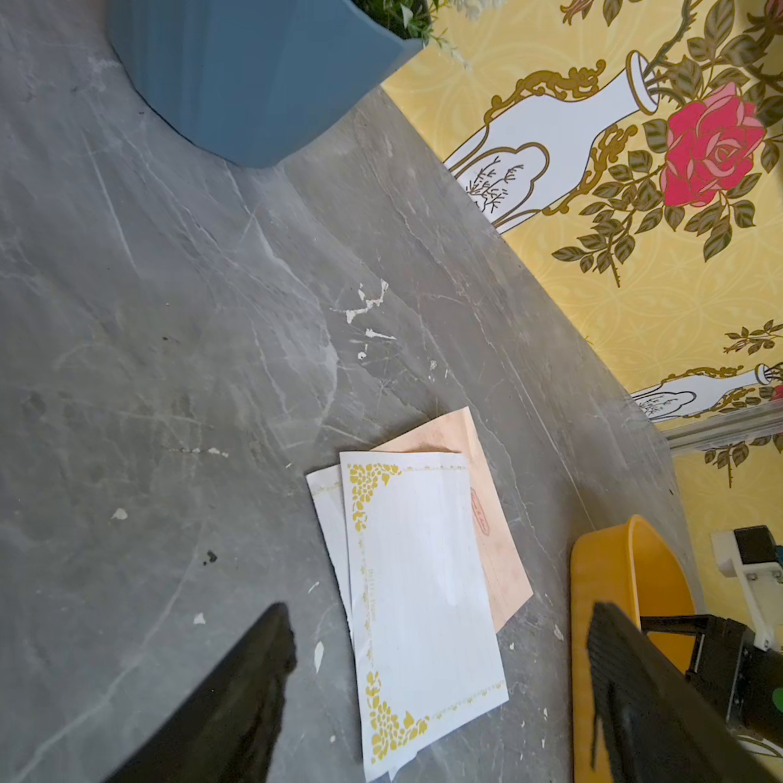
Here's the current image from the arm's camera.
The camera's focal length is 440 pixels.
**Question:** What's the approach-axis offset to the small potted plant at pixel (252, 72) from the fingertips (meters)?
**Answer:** 0.172m

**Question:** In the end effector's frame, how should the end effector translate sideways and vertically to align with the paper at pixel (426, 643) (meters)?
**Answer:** left 0.005m and down 0.144m

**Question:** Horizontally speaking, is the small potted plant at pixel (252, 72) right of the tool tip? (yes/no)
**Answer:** no

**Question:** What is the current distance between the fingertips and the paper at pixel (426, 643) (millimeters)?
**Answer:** 171mm

